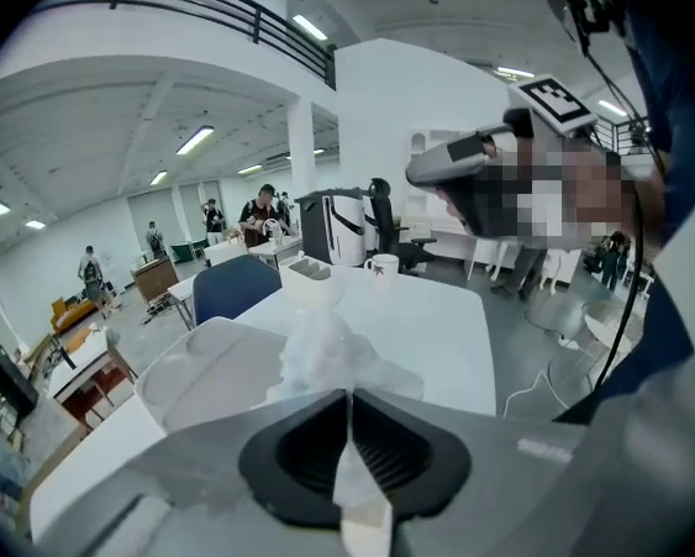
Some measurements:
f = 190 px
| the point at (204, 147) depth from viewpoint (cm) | 290.7 |
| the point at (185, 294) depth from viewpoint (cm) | 117.7 |
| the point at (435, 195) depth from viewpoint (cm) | 241.5 |
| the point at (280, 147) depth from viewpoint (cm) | 409.9 |
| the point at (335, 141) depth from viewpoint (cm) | 404.8 |
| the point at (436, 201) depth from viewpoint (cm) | 243.8 |
